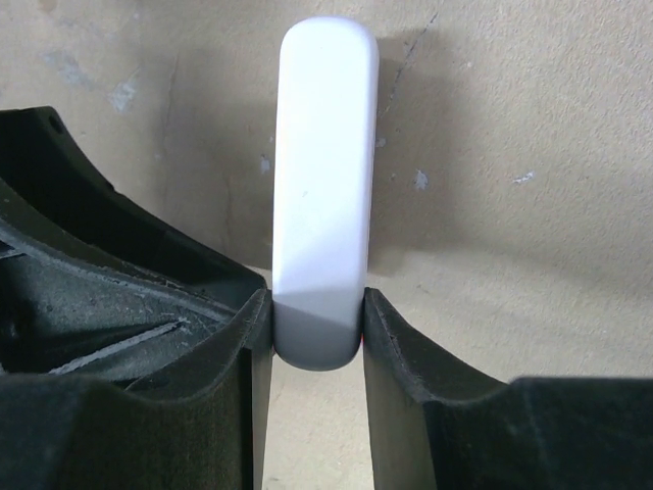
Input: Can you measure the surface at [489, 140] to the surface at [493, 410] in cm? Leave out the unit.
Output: 13.3
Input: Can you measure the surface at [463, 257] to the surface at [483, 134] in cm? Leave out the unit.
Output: 4.8
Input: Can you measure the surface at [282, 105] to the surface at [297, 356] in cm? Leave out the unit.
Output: 7.4
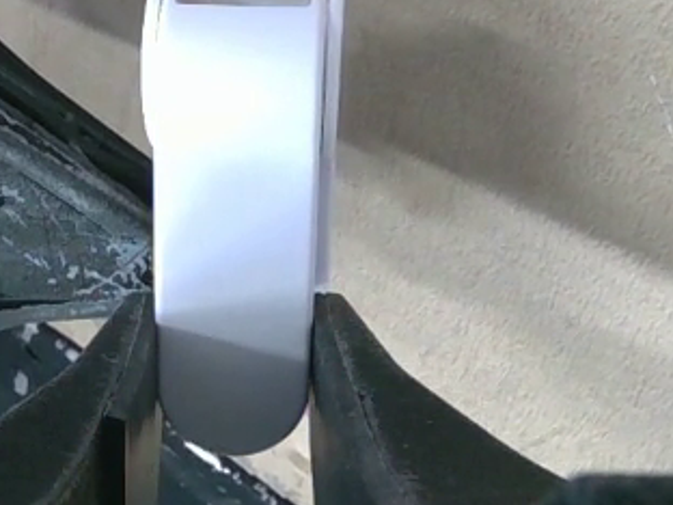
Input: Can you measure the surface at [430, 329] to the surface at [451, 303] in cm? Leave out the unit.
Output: 0.9
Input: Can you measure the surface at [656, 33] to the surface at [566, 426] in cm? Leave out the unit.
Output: 8.0
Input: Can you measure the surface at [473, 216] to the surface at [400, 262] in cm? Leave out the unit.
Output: 2.2
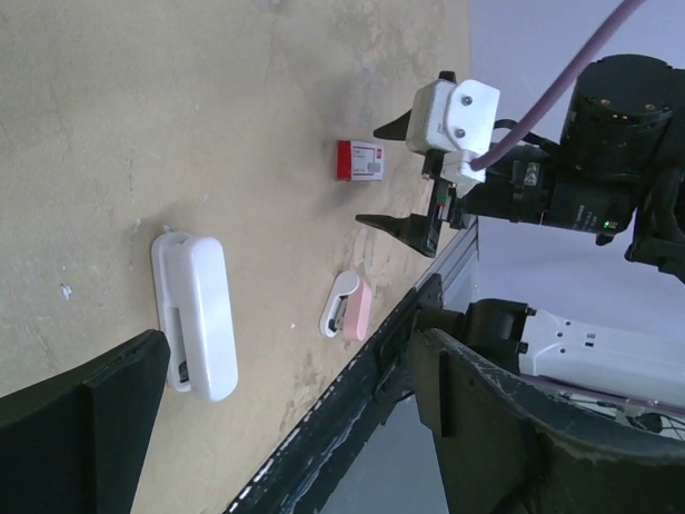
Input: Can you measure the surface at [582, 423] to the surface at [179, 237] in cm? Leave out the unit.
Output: 25.4
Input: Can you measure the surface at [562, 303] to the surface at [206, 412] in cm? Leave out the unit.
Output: 69.5
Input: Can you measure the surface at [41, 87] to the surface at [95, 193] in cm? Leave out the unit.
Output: 5.6
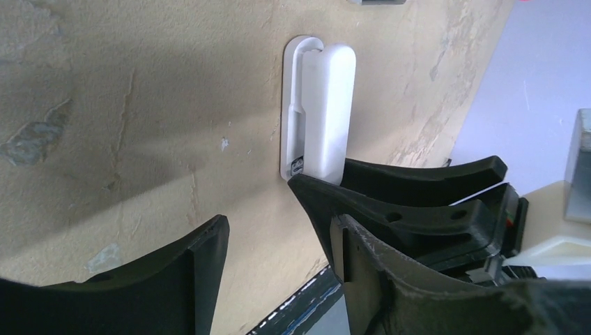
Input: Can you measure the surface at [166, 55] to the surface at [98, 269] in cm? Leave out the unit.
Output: 11.0
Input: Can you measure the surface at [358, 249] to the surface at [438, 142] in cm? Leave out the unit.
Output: 57.1
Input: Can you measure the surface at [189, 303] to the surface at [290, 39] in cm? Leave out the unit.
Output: 15.3
